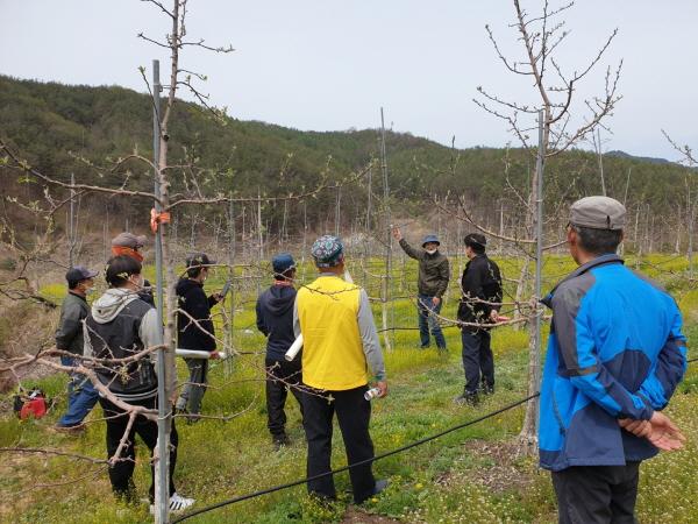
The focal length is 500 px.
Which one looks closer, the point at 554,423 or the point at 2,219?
the point at 554,423

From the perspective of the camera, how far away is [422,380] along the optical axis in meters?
7.79

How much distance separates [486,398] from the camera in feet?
20.6

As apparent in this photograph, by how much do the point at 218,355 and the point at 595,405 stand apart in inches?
99.2

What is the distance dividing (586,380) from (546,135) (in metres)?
2.56

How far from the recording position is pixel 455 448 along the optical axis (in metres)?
4.65

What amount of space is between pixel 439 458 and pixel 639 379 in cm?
270

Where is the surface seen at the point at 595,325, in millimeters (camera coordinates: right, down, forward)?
(1020, 263, 2066)

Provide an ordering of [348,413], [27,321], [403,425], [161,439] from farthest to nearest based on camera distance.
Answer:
[27,321] > [403,425] > [348,413] > [161,439]

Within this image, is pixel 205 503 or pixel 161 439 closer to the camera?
pixel 161 439

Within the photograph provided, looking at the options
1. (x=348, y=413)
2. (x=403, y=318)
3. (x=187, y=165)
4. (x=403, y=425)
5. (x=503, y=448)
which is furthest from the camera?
(x=403, y=318)

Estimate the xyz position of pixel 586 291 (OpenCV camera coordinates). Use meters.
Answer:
(1.00, 0.12, 2.09)

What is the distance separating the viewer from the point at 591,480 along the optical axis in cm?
213

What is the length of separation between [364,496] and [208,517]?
1150 millimetres

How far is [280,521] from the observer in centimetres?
350

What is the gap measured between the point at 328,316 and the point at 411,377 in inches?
186

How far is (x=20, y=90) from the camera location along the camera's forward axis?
79250 millimetres

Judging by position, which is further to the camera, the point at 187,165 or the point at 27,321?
the point at 27,321

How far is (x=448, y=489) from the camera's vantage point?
12.5 feet

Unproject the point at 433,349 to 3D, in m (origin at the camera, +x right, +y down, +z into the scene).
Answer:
(1.52, 1.59, 9.00)

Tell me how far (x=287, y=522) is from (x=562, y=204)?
3540 millimetres

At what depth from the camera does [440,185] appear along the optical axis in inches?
1588

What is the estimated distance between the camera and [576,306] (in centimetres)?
208
